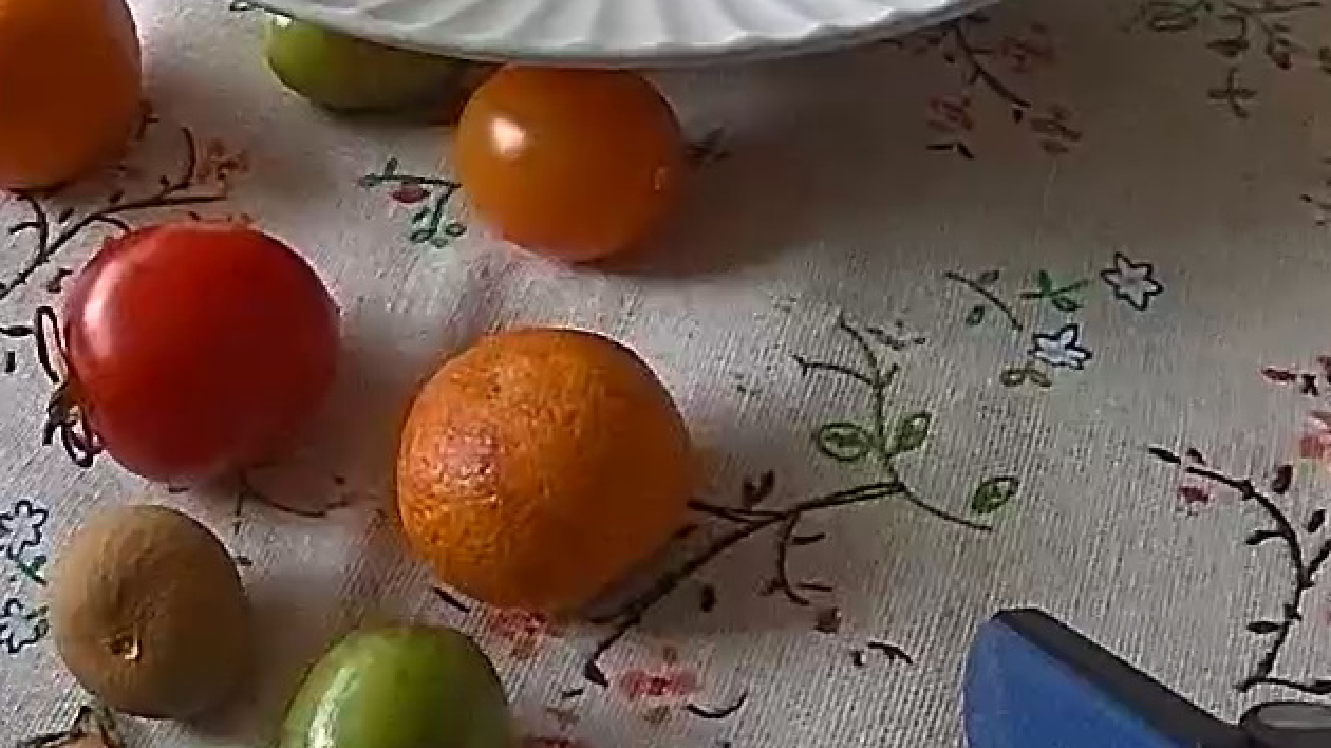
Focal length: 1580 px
### Would the brown kiwi have to move rightward in the picture to reach its centre?
yes

### If a box is put right beside the orange tomato seen at column 569, row 161 on its right-hand side in the picture, is it horizontally closer to the brown kiwi than the orange tomato seen at column 569, row 161 is?
no

### If y grows downward from the top of the photo, does the red tomato seen at column 203, row 349 have a bigger y than the brown kiwi?
no

### To slide the orange tomato seen at column 569, row 161 horizontally in the image until it touches the red tomato seen at column 203, row 349, which way does the orange tomato seen at column 569, row 161 move, left or right?
left

### If the red tomato seen at column 203, row 349 slid sideways at a constant speed, which way, left or right, would get it out of the photo later?
right

